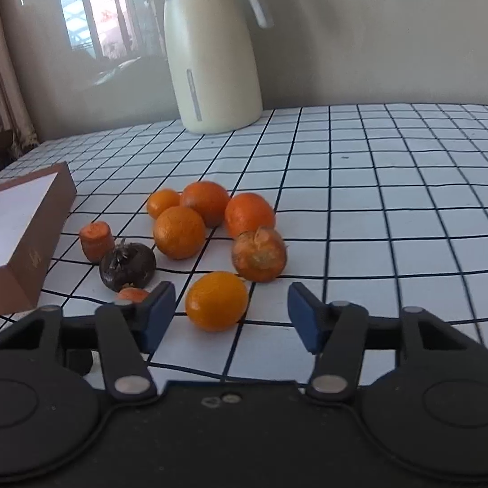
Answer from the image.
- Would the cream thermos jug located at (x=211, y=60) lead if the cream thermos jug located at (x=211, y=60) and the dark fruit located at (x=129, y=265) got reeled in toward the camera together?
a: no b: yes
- a
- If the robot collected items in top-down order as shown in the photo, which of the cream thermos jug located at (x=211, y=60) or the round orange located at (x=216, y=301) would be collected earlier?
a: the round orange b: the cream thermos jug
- b
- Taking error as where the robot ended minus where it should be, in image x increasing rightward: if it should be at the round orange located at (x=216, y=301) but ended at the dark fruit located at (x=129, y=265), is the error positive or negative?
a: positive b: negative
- b
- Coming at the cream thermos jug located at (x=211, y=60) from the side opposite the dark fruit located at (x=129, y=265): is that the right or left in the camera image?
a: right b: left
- a
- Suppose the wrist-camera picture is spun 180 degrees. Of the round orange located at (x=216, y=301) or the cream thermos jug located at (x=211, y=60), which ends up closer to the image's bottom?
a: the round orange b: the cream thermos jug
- b
